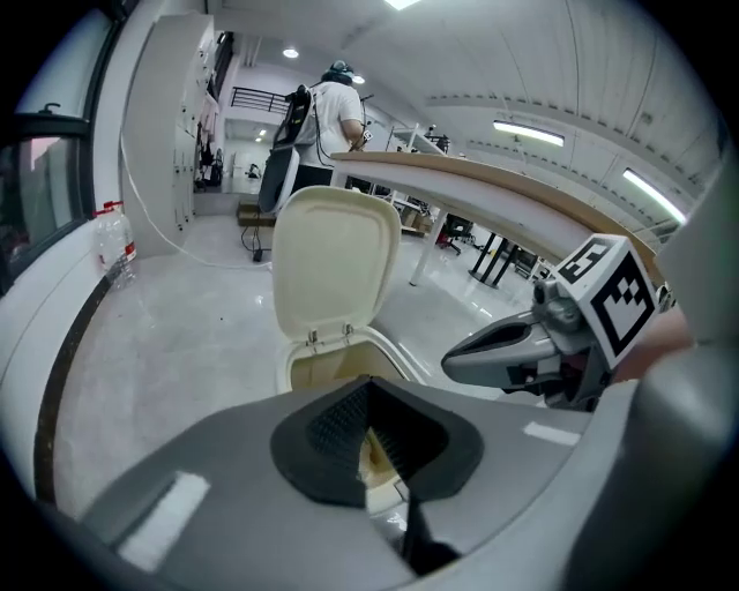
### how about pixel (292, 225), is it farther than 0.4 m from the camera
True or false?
false

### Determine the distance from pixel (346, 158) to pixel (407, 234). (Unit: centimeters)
about 323.0 cm

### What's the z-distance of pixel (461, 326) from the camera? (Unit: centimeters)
about 120.8 cm

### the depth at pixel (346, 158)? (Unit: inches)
about 22.1 in

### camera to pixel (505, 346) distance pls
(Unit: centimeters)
about 11.9 cm

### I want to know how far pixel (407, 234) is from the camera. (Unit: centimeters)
about 357.6 cm

